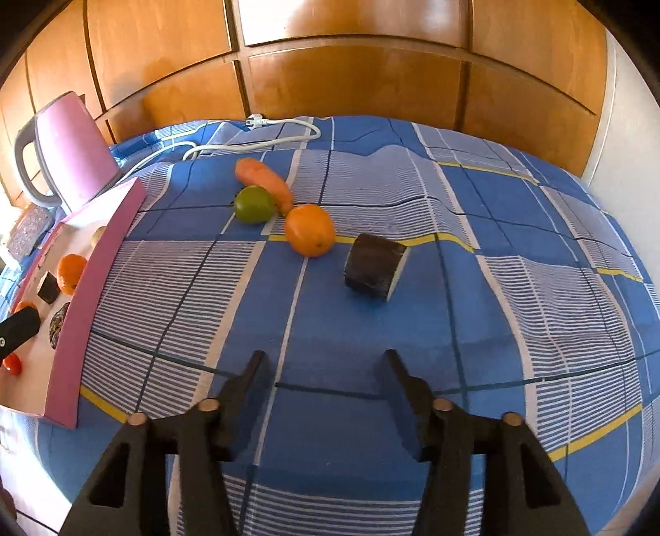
**where is the green fruit at (253,203) relative to the small orange fruit at (310,233) in camera left/right, up/down, forward/back terms?
A. left: 4.7 centimetres, up: 3.2 centimetres, forward: 2.8 centimetres B. right: 4.7 centimetres, down: 3.2 centimetres, forward: 2.8 centimetres C. left: 4.7 centimetres, down: 3.2 centimetres, forward: 2.8 centimetres D. right: 4.7 centimetres, up: 3.2 centimetres, forward: 2.8 centimetres**
A. left: 4.7 centimetres, up: 3.2 centimetres, forward: 2.8 centimetres

**Is the small orange fruit at (310,233) narrow enough to be grasped by fingers that can open only to 7 centimetres?
A. Yes B. No**
A. Yes

**Using the wrist camera's axes, express the position of the carrot at (251,172) relative to the green fruit at (253,203) as left/right, up/down and forward/back distances.
A. left: 1.5 centimetres, up: 4.7 centimetres, forward: 3.5 centimetres B. left: 1.5 centimetres, down: 4.7 centimetres, forward: 3.5 centimetres**
A. left: 1.5 centimetres, up: 4.7 centimetres, forward: 3.5 centimetres

